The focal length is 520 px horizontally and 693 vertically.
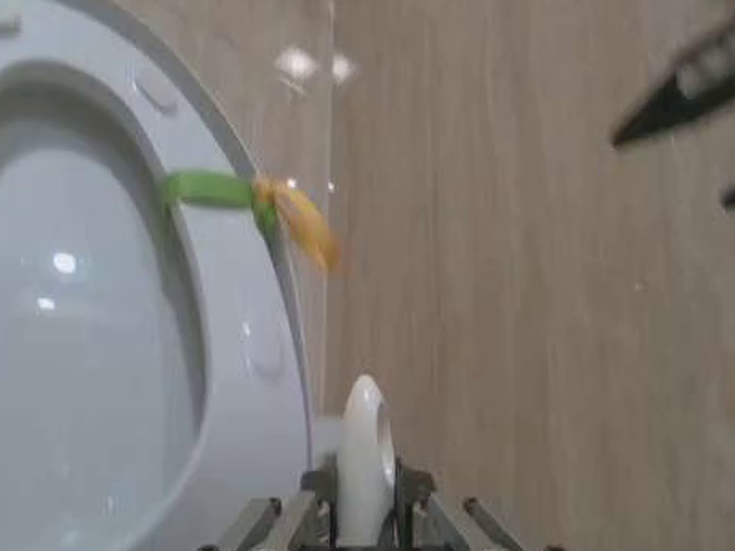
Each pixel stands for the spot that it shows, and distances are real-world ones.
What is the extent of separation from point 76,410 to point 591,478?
49.5cm

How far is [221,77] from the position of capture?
896mm

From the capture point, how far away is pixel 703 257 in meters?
0.508

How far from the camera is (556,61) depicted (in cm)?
67.6

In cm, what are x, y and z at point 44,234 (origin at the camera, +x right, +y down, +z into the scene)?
(-26.3, -2.5, 41.0)

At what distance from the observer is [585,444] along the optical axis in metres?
0.560

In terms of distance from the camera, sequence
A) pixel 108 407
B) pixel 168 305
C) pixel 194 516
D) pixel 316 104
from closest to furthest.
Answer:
1. pixel 194 516
2. pixel 108 407
3. pixel 168 305
4. pixel 316 104

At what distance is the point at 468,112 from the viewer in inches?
30.63

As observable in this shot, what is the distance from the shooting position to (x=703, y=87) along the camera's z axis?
21.5cm

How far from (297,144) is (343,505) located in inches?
33.15

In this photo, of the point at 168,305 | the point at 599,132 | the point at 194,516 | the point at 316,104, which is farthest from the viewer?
the point at 316,104

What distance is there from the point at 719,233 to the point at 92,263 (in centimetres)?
56.8

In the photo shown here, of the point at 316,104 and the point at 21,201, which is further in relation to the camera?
the point at 316,104

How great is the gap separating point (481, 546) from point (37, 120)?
45.9cm

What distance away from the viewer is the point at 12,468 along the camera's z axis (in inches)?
13.38

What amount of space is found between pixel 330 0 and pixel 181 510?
0.952 m

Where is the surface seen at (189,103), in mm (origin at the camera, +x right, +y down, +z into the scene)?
(-178, -128, 516)

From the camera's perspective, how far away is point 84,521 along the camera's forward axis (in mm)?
350

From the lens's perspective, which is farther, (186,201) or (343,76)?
(343,76)

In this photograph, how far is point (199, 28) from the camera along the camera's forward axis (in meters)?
0.886

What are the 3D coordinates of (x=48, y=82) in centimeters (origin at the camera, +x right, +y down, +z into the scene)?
(-27.1, -12.3, 43.6)

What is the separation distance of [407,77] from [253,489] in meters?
0.660
